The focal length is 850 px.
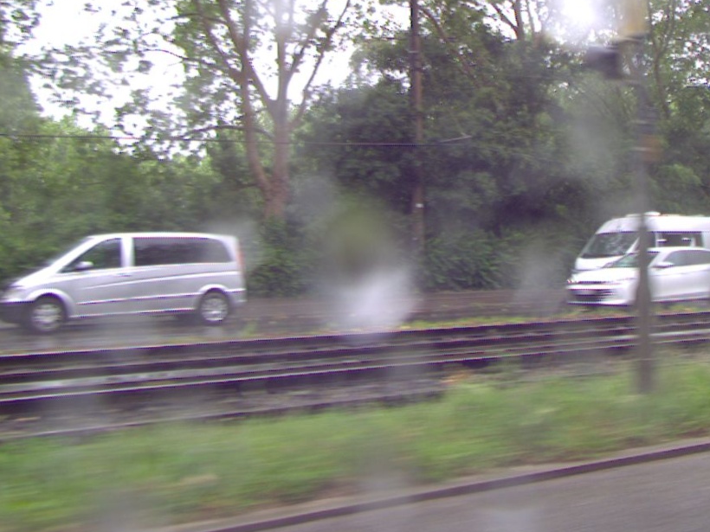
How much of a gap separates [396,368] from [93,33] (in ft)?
72.2

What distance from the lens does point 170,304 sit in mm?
17575

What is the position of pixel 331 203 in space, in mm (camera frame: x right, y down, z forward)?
(-733, -1965, 27765)

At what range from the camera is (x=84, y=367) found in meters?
8.93

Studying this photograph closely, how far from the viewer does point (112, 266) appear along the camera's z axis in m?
17.0

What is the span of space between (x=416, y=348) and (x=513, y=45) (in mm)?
20524

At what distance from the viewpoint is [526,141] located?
28.1 m

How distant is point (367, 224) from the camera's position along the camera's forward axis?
27.9 meters

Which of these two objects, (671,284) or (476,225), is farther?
(476,225)

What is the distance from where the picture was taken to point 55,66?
1134 inches

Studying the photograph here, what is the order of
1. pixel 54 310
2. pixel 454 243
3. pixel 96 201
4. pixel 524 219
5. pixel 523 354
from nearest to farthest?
pixel 523 354
pixel 54 310
pixel 96 201
pixel 454 243
pixel 524 219

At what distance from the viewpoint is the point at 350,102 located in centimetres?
2772

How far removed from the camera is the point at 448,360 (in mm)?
9152

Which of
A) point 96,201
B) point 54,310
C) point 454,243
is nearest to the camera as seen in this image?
point 54,310

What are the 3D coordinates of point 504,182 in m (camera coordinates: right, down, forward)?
(5.13, -2.75, 28.74)

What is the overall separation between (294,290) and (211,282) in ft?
23.3

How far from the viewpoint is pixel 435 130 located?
1061 inches

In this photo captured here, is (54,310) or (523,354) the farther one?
(54,310)

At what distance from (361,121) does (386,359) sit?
760 inches

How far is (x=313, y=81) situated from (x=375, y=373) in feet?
70.4

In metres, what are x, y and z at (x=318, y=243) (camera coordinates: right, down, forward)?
(-1.09, -0.67, 26.43)

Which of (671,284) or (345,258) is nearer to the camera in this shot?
(671,284)

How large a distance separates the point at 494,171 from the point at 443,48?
5.10 m
